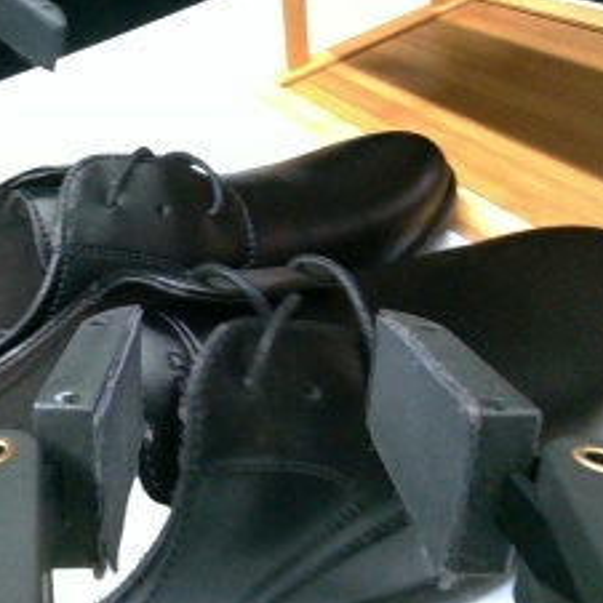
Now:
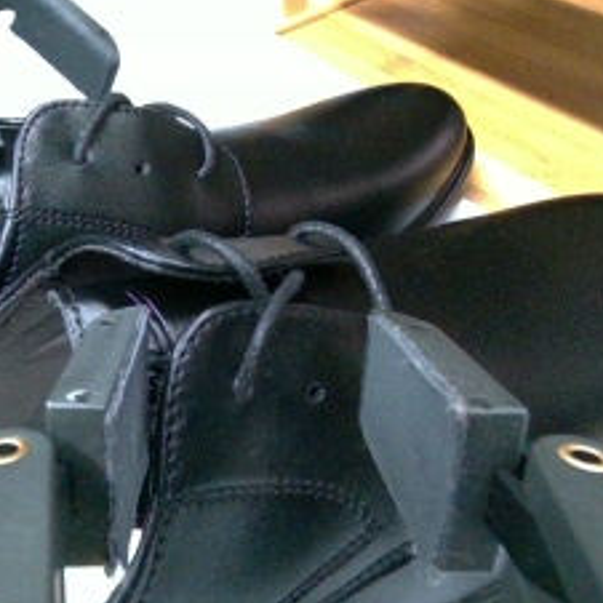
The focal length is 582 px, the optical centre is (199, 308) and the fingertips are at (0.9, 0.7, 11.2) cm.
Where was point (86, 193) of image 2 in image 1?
[118, 231]
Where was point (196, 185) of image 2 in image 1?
[207, 222]
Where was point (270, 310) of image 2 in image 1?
[274, 324]
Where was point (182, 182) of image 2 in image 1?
[196, 220]
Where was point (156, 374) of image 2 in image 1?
[184, 373]
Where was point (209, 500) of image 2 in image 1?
[226, 473]
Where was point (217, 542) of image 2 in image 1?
[232, 508]
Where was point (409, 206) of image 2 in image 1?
[396, 240]
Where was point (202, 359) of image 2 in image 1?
[221, 362]
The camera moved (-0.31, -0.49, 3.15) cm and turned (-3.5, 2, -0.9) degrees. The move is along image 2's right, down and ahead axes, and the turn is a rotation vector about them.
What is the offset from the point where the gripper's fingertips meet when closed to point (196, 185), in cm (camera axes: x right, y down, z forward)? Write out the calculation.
Match in image 1: (207, 222)
Lens distortion: small
Corrected for the turn = (207, 222) rotated by (3.5, -2, 0.9) degrees = (188, 185)
Shift in x = 188 − 196 = -8 px, too small to triangulate
Depth ≈ 16.4 cm
Right of the camera = (x − centre x) × depth / focal length = (196 − 199) × 16.4 / 582 = -0.1 cm
Down from the camera = (y − centre y) × depth / focal length = (185 − 308) × 16.4 / 582 = -3.5 cm
Offset = (right, down, depth) − fingertips = (-0.1, -3.5, 16.4) − (0.9, 0.7, 11.2) = (-1.0, -4.2, 5.2) cm
Between the fingers? no
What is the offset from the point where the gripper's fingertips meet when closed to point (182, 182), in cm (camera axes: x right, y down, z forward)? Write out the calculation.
Match in image 1: (196, 220)
Lens distortion: small
Corrected for the turn = (196, 220) rotated by (3.5, -2, 0.9) degrees = (177, 183)
Shift in x = 177 − 182 = -5 px, too small to triangulate
Depth ≈ 16.2 cm
Right of the camera = (x − centre x) × depth / focal length = (182 − 199) × 16.2 / 582 = -0.5 cm
Down from the camera = (y − centre y) × depth / focal length = (182 − 308) × 16.2 / 582 = -3.5 cm
Offset = (right, down, depth) − fingertips = (-0.5, -3.5, 16.2) − (0.9, 0.7, 11.2) = (-1.4, -4.2, 5.0) cm
Between the fingers? no
